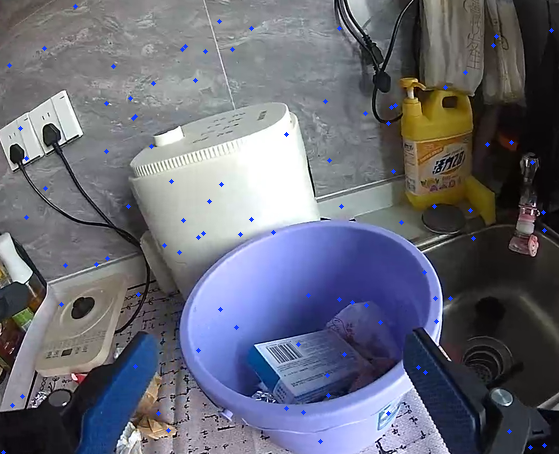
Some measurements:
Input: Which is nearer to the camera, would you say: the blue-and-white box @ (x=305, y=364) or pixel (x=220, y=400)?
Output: pixel (x=220, y=400)
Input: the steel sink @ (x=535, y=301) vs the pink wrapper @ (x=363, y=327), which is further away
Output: the steel sink
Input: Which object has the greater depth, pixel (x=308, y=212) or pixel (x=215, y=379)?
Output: pixel (x=308, y=212)
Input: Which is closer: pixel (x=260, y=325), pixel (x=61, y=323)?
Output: pixel (x=260, y=325)
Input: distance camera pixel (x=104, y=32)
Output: 388 mm
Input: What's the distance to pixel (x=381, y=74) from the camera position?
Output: 465 mm
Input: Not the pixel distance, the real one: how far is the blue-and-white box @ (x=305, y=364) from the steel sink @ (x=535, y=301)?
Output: 497 mm
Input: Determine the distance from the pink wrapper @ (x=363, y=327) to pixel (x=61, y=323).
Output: 534 mm
